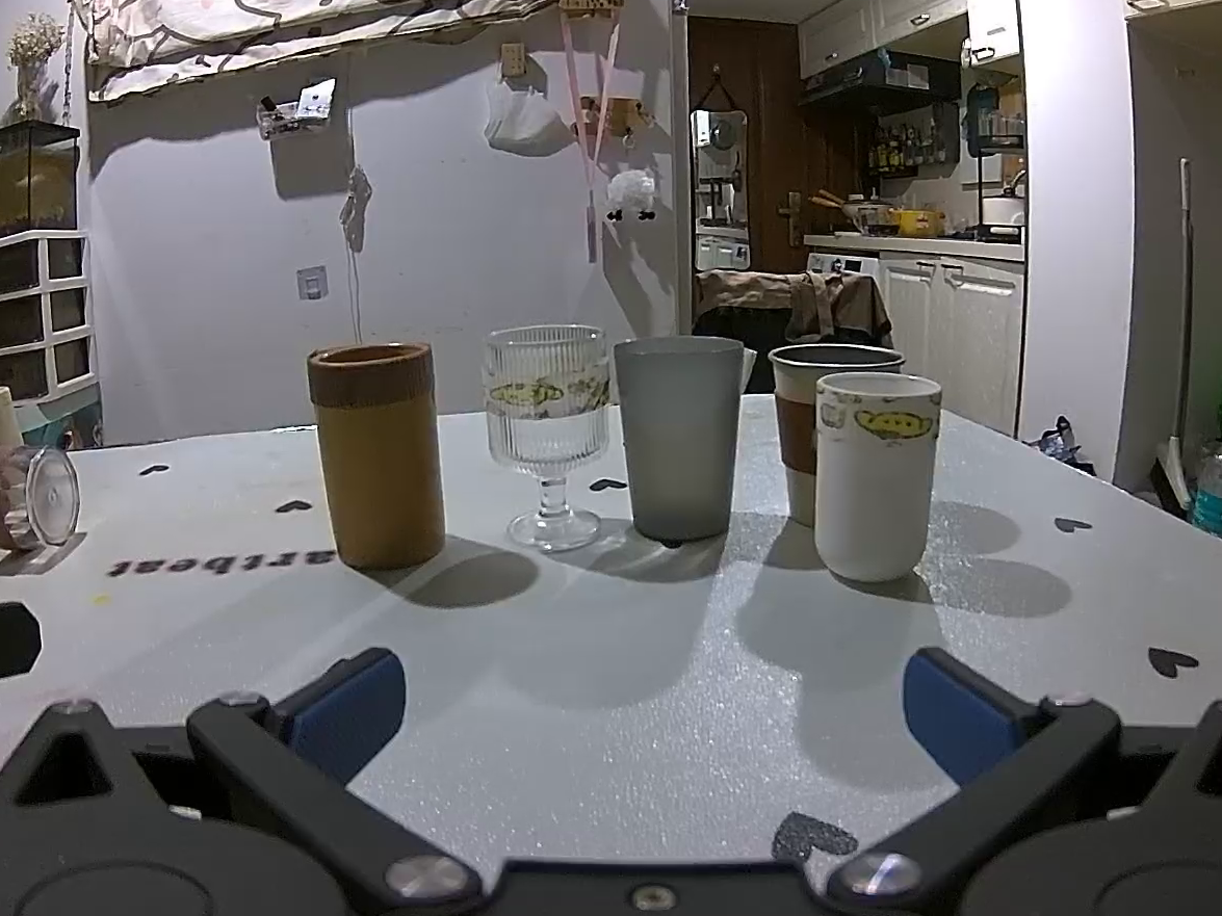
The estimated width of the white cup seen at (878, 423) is six centimetres.
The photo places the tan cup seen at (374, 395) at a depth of thirty-nine centimetres.
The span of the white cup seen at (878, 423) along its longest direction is eleven centimetres.
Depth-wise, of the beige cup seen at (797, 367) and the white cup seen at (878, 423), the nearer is the white cup.
